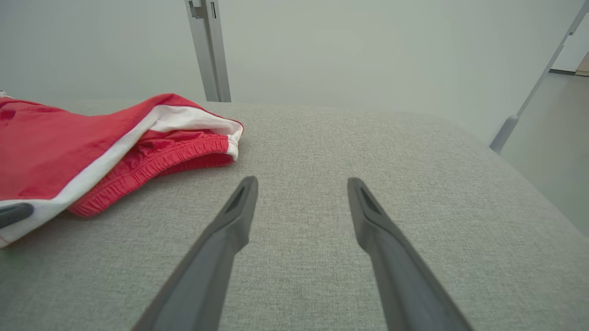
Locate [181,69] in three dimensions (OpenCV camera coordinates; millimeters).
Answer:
(-328, -274, 647)

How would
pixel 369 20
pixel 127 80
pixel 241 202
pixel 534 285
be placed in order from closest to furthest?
pixel 241 202, pixel 534 285, pixel 369 20, pixel 127 80

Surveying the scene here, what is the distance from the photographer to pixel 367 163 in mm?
265

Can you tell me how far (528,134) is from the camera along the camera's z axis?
767 millimetres

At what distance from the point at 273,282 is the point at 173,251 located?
0.079 m

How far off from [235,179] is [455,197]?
228mm

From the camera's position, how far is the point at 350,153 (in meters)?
0.279

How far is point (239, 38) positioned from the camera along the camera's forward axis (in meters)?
0.601

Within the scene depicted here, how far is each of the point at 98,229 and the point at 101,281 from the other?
0.048 m

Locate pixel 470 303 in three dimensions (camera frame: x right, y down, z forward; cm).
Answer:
(12.3, 9.7, 15.2)

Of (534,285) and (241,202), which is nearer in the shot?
(241,202)

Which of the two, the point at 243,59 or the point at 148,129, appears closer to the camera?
the point at 148,129

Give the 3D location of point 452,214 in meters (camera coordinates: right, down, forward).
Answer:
(0.151, 0.048, 0.214)

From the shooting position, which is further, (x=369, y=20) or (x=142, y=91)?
(x=142, y=91)

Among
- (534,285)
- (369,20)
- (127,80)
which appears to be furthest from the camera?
(127,80)

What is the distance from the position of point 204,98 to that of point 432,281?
2.447 ft

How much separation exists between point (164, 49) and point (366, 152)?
0.632m

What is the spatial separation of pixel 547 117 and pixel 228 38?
1.056m

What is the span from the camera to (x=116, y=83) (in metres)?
0.667

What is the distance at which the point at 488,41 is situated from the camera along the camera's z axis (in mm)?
602

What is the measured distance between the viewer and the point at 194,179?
0.741 ft

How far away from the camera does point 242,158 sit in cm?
25.6

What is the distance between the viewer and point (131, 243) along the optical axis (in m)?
0.172
